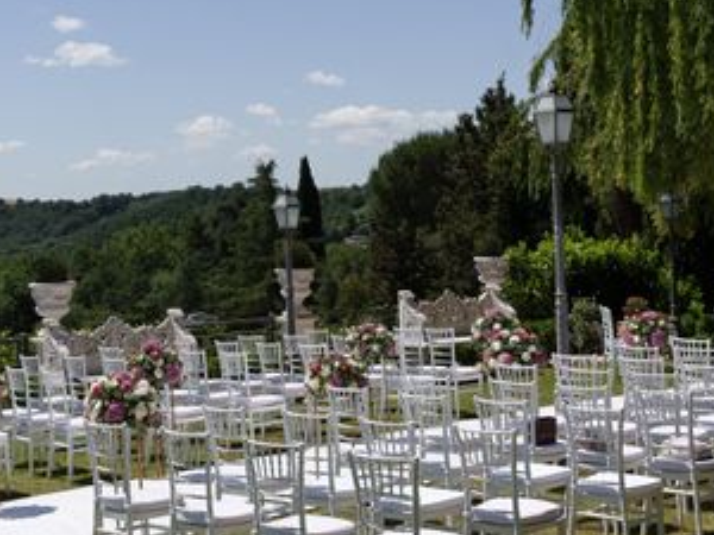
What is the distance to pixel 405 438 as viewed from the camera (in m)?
8.84

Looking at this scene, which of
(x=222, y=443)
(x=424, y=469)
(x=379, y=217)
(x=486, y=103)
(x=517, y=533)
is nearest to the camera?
(x=517, y=533)

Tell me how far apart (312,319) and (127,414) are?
12.1 meters

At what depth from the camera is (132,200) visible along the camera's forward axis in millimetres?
60200

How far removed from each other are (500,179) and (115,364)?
1504 centimetres

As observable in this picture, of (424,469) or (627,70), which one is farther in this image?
(627,70)

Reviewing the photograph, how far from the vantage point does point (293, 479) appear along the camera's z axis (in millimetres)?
7277

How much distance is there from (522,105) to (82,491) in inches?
577

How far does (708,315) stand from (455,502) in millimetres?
14567

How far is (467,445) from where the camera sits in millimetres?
8425

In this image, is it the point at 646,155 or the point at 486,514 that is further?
the point at 646,155

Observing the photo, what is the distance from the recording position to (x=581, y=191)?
86.6 ft

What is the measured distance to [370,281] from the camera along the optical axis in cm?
3766

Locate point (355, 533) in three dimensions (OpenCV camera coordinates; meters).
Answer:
(-0.01, 1.40, 7.10)

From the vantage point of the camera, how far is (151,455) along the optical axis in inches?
519

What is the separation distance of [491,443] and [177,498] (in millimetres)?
1954

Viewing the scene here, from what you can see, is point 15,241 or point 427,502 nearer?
point 427,502

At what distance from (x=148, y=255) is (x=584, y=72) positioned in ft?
93.5

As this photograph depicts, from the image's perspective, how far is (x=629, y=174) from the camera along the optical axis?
631 inches

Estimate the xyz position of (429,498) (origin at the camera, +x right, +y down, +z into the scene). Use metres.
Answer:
(0.41, 1.30, 7.62)

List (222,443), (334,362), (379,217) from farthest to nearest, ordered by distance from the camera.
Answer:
1. (379,217)
2. (222,443)
3. (334,362)

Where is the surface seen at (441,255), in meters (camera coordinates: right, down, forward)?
(2.10, -0.31, 33.62)

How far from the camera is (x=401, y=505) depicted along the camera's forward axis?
7.35m
